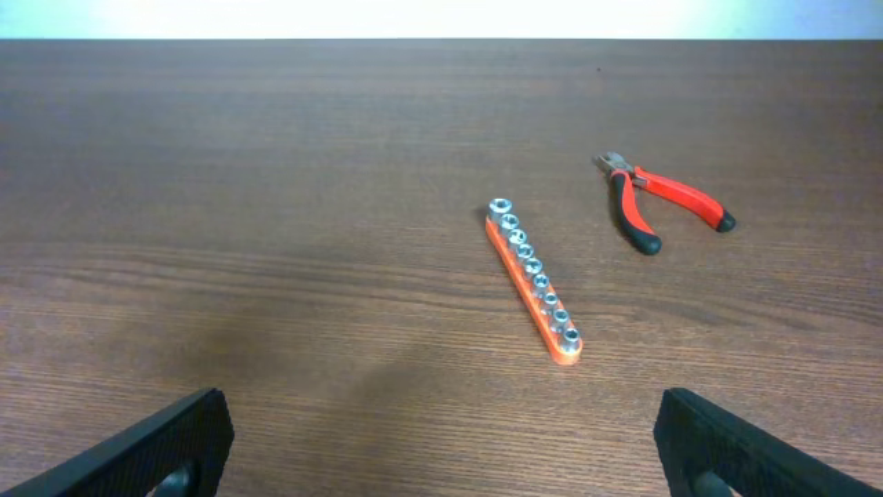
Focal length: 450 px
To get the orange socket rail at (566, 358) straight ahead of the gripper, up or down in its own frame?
down
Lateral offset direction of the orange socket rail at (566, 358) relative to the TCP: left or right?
right
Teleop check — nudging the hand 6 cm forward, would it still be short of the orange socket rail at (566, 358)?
yes
